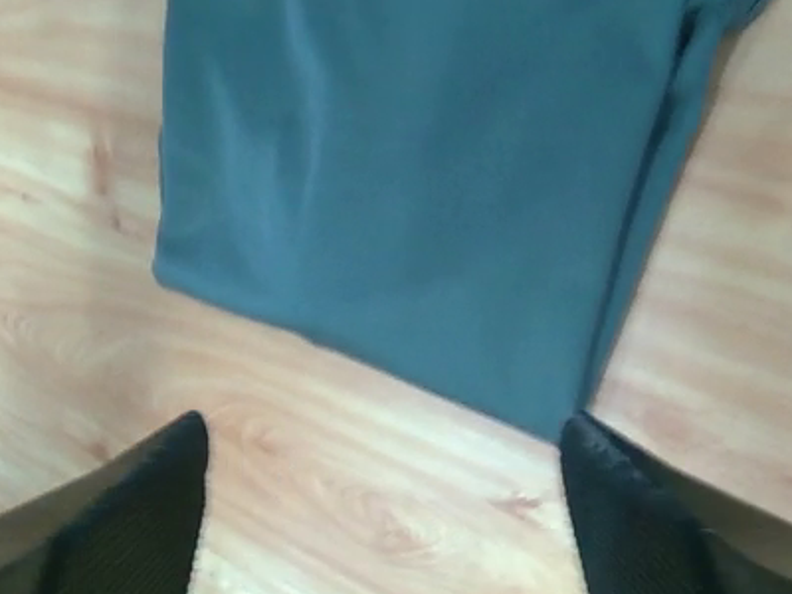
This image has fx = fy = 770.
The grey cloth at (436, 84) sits 18 cm from the gripper's fingertips.
